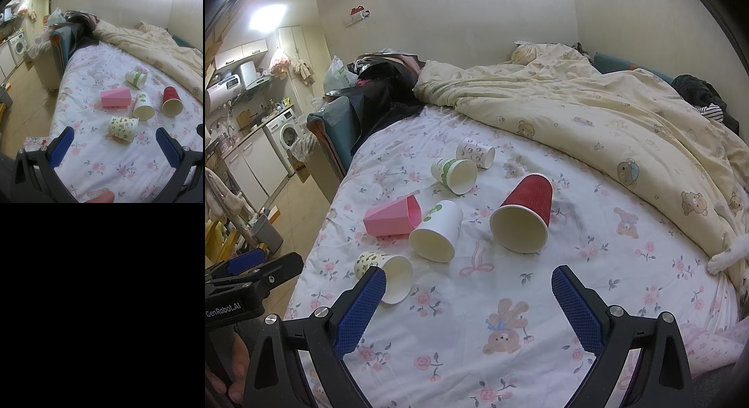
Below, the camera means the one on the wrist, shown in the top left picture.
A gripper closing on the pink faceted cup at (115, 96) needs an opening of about 6.0 centimetres.
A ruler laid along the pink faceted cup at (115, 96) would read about 9.6 centimetres.
